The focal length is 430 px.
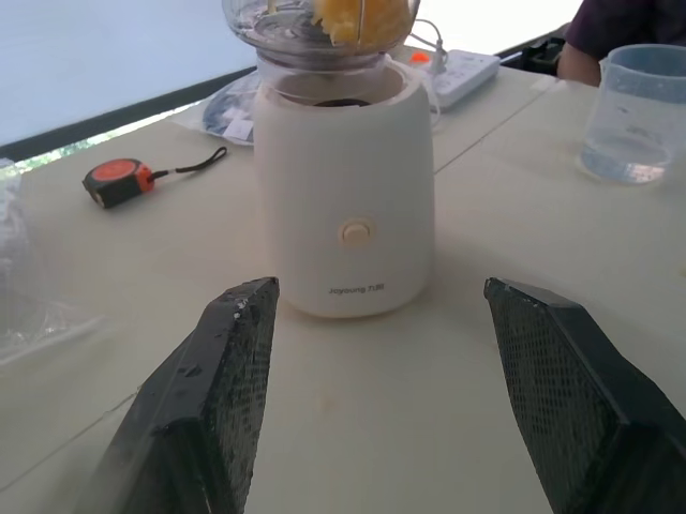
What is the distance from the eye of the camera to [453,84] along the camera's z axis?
1.837 ft

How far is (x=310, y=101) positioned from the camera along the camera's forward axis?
0.784 ft

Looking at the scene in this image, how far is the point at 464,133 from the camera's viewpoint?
51.9 cm

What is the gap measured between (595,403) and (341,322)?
254mm

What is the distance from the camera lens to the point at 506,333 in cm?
9.3

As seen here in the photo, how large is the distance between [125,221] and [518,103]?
51.4 cm

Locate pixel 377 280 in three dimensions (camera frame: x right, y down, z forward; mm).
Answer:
(26, 15, 297)

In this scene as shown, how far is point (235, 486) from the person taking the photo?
6.7 cm

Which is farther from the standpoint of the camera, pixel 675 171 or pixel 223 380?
pixel 675 171

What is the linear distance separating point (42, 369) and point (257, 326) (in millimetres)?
301

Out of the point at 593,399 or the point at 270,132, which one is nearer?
the point at 593,399

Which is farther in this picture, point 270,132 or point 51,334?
point 51,334

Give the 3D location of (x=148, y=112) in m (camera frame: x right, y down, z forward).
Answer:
(-0.346, -0.263, 0.757)

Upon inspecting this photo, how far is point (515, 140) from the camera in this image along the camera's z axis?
501mm

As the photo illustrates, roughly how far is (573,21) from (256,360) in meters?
0.97

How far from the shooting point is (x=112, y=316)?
0.33 m

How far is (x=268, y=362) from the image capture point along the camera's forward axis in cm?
9.1
